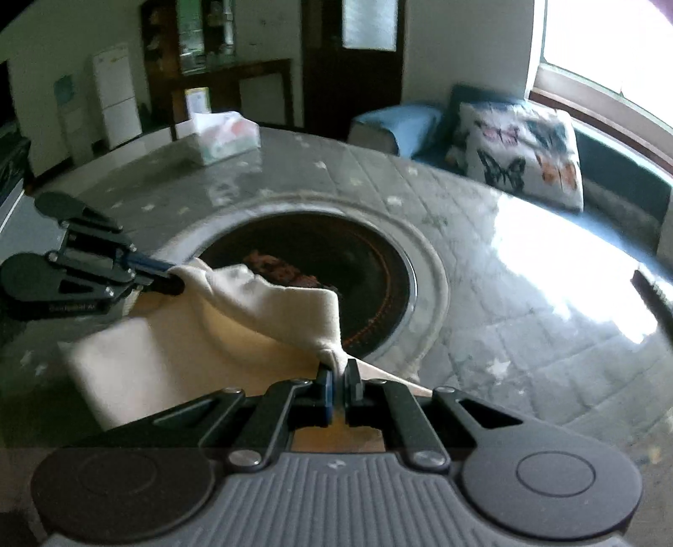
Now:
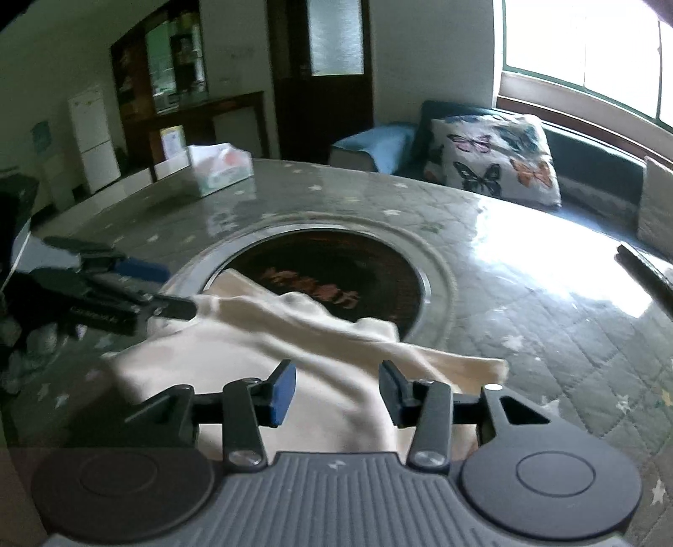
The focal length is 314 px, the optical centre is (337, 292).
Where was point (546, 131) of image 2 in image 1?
[576, 131]
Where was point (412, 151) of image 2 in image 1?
[436, 133]
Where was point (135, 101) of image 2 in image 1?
[161, 59]
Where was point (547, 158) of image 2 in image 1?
[574, 159]
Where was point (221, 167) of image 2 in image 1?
[226, 137]
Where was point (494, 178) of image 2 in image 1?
[518, 172]
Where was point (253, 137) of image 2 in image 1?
[277, 103]
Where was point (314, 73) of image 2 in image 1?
[346, 44]
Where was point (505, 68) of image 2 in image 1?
[542, 62]
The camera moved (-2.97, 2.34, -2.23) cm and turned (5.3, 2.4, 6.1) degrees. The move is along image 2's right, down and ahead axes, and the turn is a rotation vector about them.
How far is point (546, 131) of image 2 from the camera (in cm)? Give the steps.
In image 1: (576, 131)
Lens distortion: too large to triangulate
Depth: about 121.8 cm
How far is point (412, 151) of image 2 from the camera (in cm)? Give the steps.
In image 1: (436, 133)
Lens distortion: too large to triangulate
Depth: about 154.9 cm
